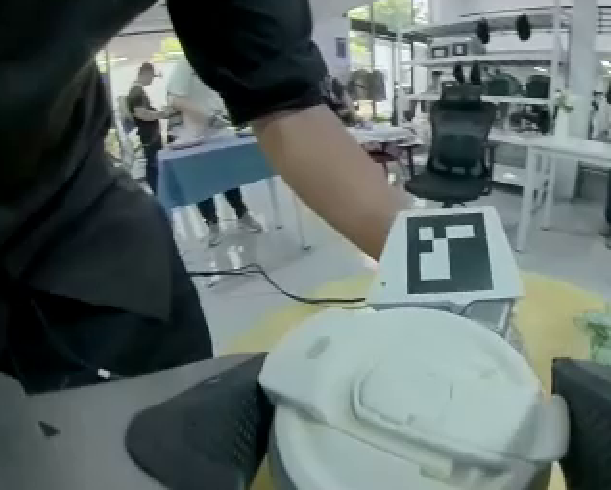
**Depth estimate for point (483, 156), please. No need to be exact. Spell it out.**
six feet

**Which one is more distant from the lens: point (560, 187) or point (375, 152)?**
point (375, 152)

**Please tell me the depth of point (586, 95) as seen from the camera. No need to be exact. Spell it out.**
six feet

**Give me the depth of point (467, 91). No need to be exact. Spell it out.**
six feet

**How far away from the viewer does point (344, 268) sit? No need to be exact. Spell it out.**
seven feet

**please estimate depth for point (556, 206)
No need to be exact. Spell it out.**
seven feet

